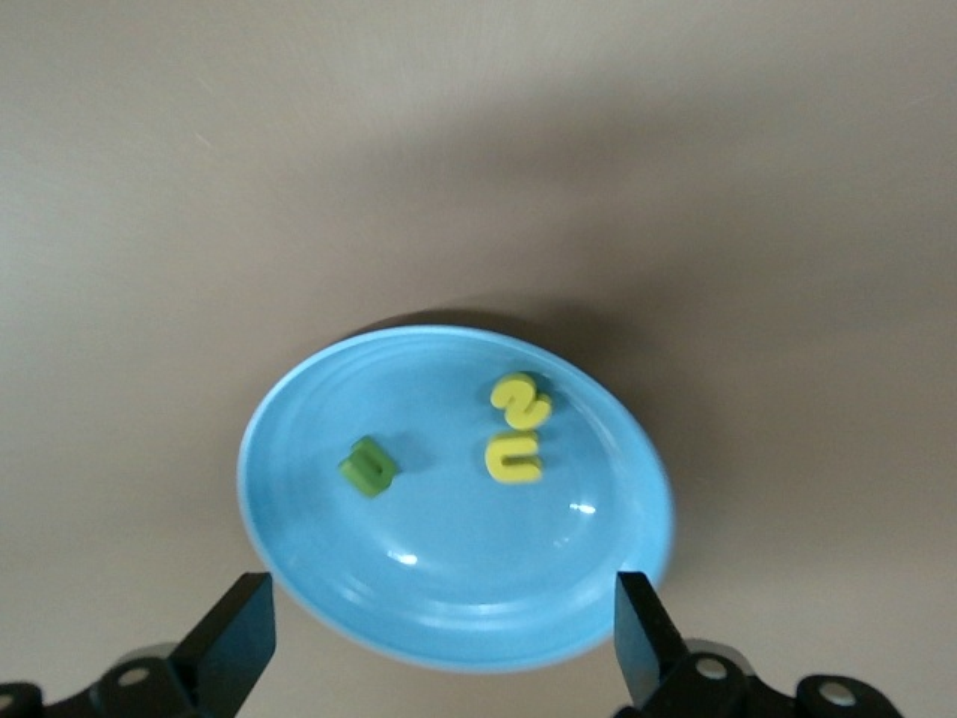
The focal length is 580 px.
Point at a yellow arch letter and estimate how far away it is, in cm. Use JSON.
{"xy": [512, 456], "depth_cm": 26.1}
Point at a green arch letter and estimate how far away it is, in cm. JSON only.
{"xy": [370, 465], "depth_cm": 26.0}
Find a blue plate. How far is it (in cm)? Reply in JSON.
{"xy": [450, 600], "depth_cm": 30.4}
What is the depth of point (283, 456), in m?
0.27
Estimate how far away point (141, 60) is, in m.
0.21
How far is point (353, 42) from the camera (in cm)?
20.0
